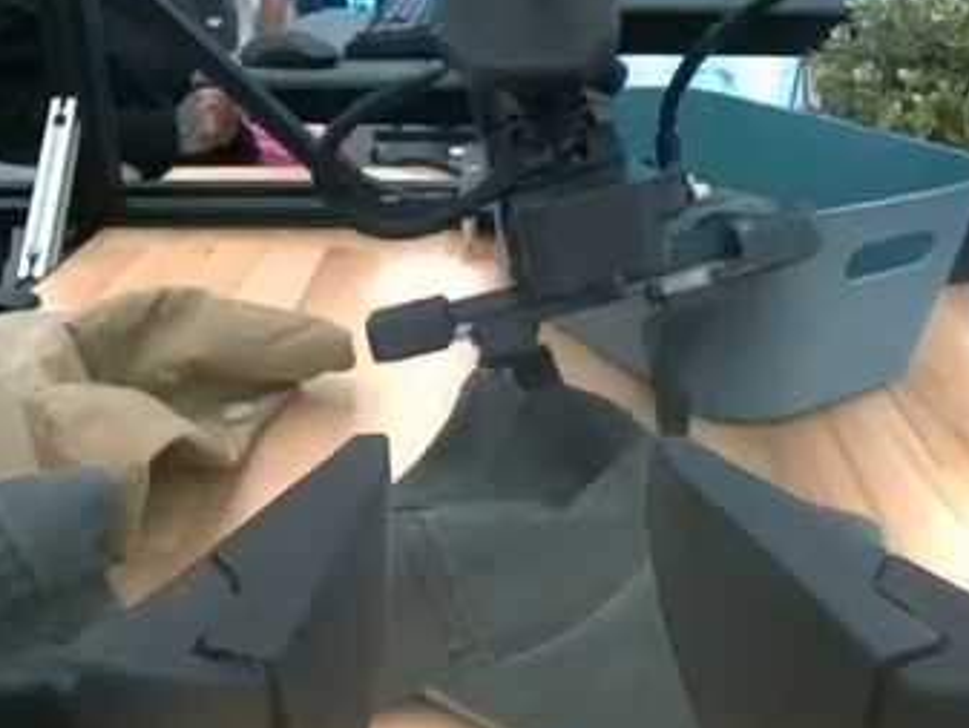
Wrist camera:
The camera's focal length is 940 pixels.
Query: Locate the bin at (809, 338) first; is the grey hat at (527, 631) on its left or right side in the image?
Result: left
Query: Looking from the bin at (809, 338) in the image, is the grey hat at (527, 631) up or down?
Result: down
